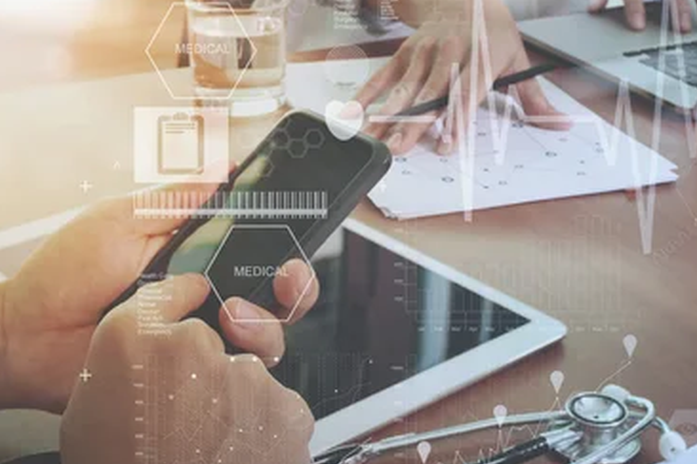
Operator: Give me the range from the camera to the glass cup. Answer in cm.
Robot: 96.0 centimeters, roughly.
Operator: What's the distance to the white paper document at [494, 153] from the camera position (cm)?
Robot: The camera is 92.1 centimeters from the white paper document at [494, 153].
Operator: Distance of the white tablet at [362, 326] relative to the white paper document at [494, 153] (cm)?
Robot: Estimated: 17.7 centimeters.
